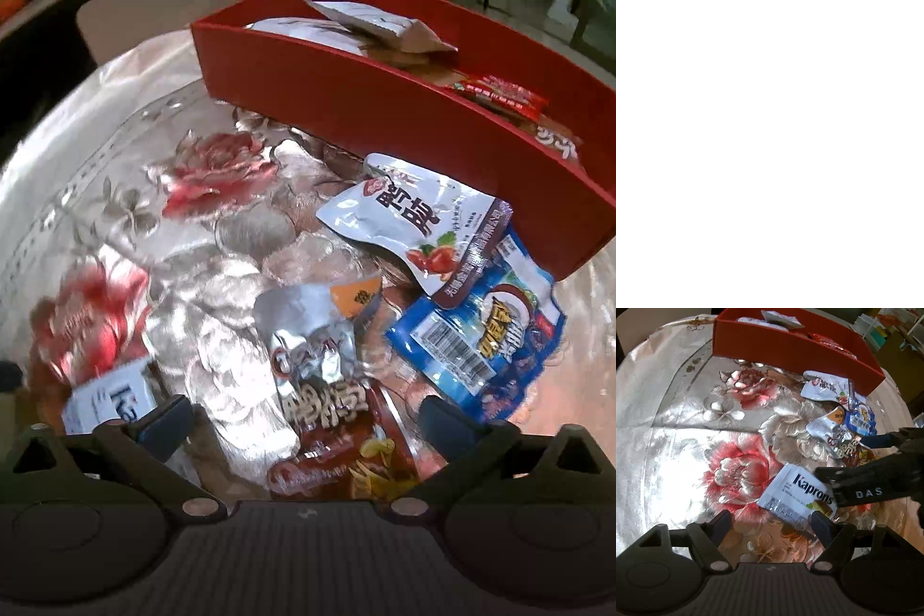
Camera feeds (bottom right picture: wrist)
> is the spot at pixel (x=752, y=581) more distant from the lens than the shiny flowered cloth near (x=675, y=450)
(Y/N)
N.
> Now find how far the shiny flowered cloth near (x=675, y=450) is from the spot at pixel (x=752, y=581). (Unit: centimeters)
About 16.8 centimeters.
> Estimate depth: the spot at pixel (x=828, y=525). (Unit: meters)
About 0.107 meters.
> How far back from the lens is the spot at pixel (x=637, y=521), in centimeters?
About 14.1 centimeters.
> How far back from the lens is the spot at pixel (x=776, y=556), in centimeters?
About 16.9 centimeters.
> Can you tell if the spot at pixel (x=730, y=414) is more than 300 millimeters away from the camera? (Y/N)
N.
